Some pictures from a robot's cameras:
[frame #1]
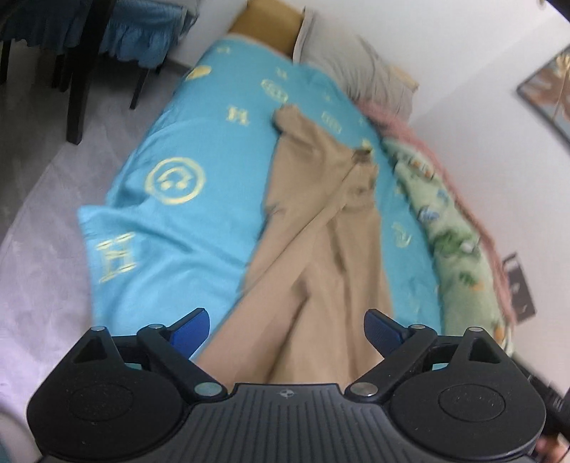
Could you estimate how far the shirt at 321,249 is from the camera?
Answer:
I'd say 14.7 inches.
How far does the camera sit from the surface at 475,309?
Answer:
Estimated at 20.5 inches.
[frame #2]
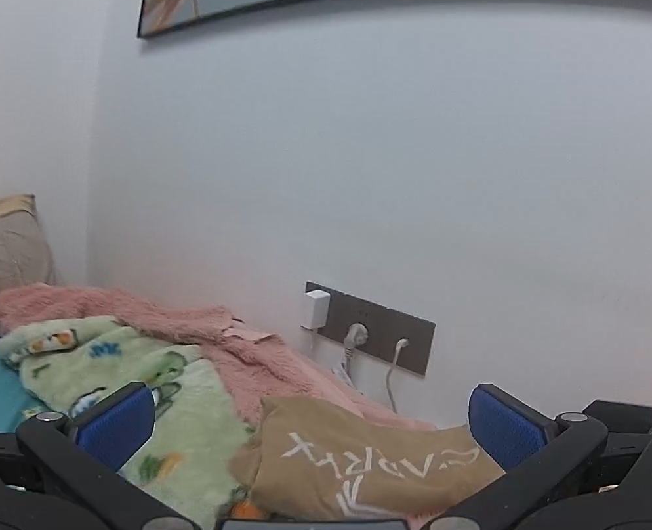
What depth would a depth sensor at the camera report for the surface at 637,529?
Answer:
2.0 inches, roughly.
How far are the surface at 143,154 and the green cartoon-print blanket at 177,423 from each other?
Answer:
Approximately 32.5 inches.
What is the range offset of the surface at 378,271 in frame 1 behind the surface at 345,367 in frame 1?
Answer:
It's 4.1 inches deeper.
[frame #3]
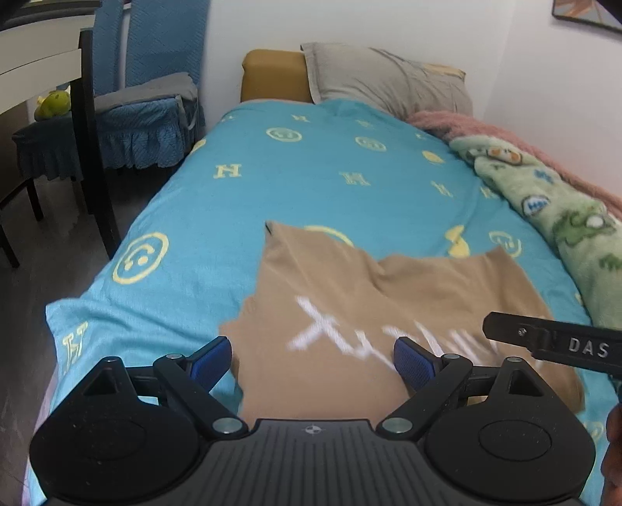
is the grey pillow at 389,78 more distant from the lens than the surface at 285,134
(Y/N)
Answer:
Y
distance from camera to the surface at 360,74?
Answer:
Approximately 31.6 inches.
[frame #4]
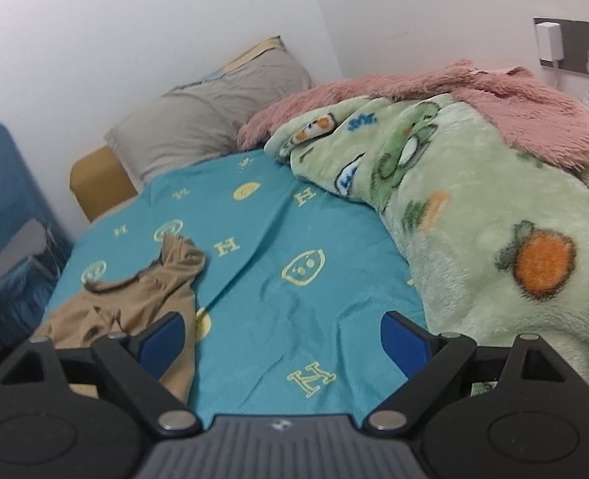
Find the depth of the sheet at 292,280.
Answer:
Estimated at 20.5 inches.
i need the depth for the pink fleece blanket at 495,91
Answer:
15.6 inches.
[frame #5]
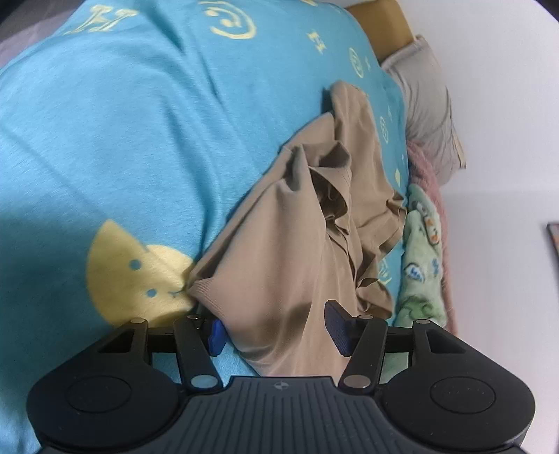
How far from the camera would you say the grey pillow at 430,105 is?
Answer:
About 31.1 inches from the camera.
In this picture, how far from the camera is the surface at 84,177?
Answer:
Depth: 3.5 inches.
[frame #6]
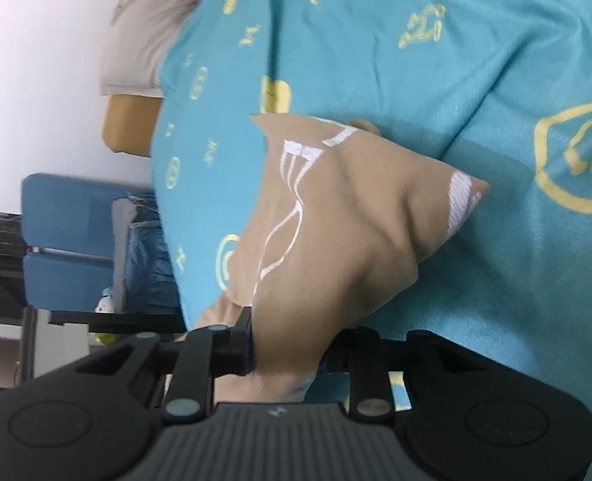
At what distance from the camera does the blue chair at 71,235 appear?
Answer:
The depth is 47.7 inches.
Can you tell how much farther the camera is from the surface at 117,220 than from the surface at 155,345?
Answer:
It's 43.5 inches farther away.
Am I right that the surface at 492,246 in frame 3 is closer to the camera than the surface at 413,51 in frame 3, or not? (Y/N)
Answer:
Y
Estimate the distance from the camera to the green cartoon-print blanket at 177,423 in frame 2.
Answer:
About 22.8 inches.
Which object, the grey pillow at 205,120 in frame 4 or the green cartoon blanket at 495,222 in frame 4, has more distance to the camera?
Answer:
My answer is the grey pillow.
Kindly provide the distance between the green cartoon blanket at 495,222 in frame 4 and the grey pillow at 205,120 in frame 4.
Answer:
It's about 37.9 inches.
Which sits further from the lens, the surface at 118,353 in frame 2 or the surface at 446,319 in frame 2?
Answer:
It would be the surface at 118,353 in frame 2.
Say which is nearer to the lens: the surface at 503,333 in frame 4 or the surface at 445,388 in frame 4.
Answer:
the surface at 445,388 in frame 4
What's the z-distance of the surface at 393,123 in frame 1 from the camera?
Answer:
36.1 inches, roughly.
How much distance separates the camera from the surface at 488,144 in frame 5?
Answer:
Its depth is about 36.9 inches.
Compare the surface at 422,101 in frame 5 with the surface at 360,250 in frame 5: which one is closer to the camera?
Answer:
The surface at 360,250 in frame 5 is in front.
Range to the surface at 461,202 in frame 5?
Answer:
I'd say 47.0 inches.
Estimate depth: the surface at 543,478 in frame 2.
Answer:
2.8 inches.
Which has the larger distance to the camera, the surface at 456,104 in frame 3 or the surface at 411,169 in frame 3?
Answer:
The surface at 456,104 in frame 3, I'd say.
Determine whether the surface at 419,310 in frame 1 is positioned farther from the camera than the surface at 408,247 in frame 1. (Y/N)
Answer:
N
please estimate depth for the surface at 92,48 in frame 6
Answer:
33.7 inches from the camera.
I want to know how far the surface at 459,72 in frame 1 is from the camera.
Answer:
38.7 inches.
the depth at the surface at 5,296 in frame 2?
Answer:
Maybe 38.5 inches.
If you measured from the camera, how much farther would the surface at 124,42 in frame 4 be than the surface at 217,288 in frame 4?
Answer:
The surface at 124,42 in frame 4 is farther by 19.9 inches.
